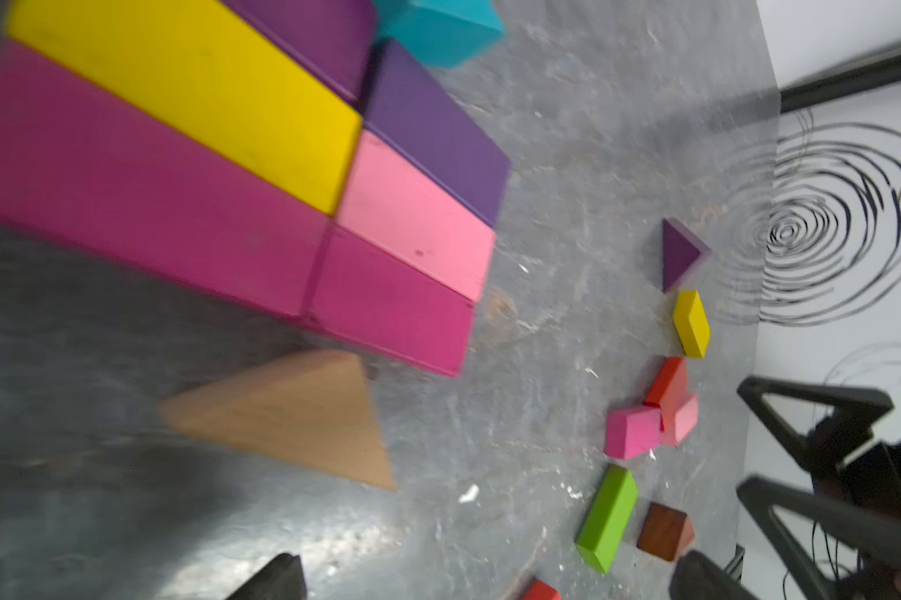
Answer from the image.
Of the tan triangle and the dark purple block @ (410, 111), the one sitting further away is the dark purple block.
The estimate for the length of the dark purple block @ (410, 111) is 6.0 centimeters.
